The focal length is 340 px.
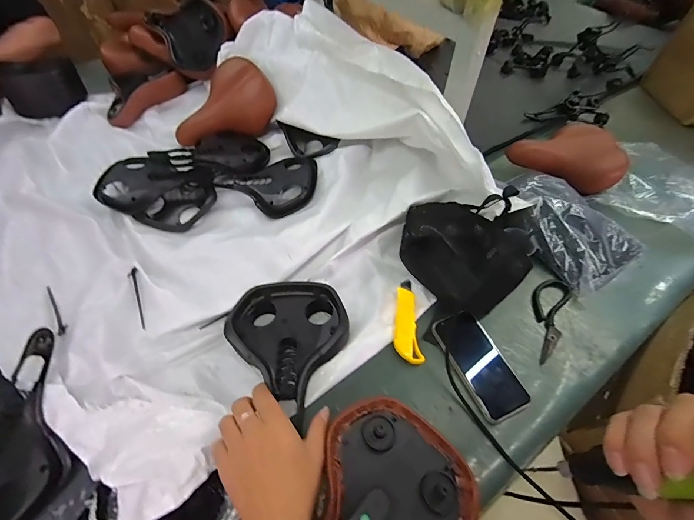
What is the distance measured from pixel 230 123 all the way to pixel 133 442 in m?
0.647

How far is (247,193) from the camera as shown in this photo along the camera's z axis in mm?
690

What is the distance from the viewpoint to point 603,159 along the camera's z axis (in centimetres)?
72.8

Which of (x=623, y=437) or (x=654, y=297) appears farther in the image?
(x=654, y=297)

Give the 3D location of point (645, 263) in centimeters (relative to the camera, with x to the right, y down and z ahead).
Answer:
(56.3, 0.7, 63.6)

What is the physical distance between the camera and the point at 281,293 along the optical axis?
1.787 feet

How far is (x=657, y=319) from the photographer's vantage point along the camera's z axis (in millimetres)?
589

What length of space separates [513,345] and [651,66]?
108.5 centimetres

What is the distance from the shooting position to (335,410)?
489mm

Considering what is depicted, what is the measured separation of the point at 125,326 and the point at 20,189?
0.444 metres

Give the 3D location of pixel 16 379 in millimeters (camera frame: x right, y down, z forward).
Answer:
(-458, 166, 465)

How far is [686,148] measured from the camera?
0.875 m

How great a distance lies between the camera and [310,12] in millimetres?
820

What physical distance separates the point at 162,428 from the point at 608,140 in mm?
978

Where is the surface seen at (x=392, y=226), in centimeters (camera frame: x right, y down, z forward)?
(8.7, -6.6, 65.1)

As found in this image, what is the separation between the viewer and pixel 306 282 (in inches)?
21.54

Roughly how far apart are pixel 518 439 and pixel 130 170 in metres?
0.853

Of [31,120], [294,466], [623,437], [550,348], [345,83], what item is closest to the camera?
[623,437]

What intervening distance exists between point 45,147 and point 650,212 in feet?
4.260

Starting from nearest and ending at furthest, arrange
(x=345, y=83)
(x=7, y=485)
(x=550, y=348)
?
(x=7, y=485)
(x=550, y=348)
(x=345, y=83)

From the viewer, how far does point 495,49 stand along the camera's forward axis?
115.3cm

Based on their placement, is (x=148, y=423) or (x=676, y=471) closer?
(x=676, y=471)

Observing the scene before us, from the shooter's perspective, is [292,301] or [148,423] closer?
[148,423]
